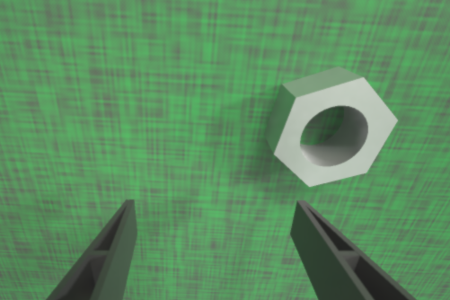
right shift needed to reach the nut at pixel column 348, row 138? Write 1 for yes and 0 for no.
1
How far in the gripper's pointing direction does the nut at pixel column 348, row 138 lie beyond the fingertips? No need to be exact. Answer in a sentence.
Measured along the approach axis, the fingertips are short of the nut at pixel column 348, row 138 by 2 centimetres.
